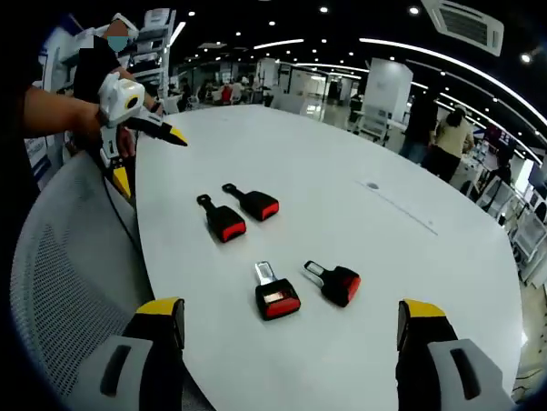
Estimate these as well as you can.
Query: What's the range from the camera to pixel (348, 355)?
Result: About 18.4 cm.
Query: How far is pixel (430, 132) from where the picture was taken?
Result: About 169.5 cm.
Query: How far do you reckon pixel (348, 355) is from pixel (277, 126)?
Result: About 106.7 cm.
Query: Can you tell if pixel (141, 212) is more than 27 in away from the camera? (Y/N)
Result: N.
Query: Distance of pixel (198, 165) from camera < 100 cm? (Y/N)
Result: Y.
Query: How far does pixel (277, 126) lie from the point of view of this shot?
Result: About 103.3 cm.
